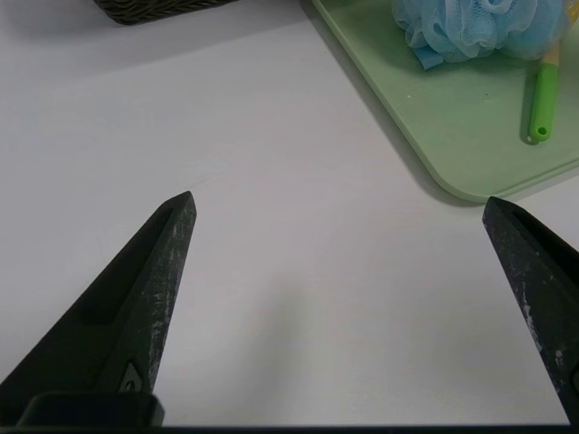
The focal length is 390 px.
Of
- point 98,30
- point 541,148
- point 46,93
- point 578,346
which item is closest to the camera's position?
point 578,346

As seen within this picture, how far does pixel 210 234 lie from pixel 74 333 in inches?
6.86

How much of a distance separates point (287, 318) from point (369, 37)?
247mm

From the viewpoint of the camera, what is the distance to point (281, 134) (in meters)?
0.284

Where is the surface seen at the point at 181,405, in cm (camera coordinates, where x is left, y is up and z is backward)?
(5.5, -9.7, -20.1)

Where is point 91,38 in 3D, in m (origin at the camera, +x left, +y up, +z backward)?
(0.166, 0.150, -0.333)

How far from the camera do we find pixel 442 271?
0.232m

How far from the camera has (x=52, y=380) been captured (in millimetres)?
64

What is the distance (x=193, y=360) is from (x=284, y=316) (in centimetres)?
5.4

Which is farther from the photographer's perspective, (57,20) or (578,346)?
(57,20)

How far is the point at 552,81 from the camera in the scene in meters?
0.288

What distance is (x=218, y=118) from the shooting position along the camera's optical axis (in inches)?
11.45

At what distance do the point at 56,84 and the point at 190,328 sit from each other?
22.6 centimetres

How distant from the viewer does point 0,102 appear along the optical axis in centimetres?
30.1

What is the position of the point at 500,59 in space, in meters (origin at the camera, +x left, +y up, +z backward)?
(-0.178, 0.132, -0.316)

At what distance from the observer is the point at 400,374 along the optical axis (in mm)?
206

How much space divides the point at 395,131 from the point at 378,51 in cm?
8.3

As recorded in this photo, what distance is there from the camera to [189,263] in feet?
0.779

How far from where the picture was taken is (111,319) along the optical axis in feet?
0.249

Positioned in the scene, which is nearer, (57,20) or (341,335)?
(341,335)

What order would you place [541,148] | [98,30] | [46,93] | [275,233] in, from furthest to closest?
[98,30], [46,93], [541,148], [275,233]

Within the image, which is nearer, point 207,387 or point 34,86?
point 207,387

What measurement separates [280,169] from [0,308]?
18.5cm
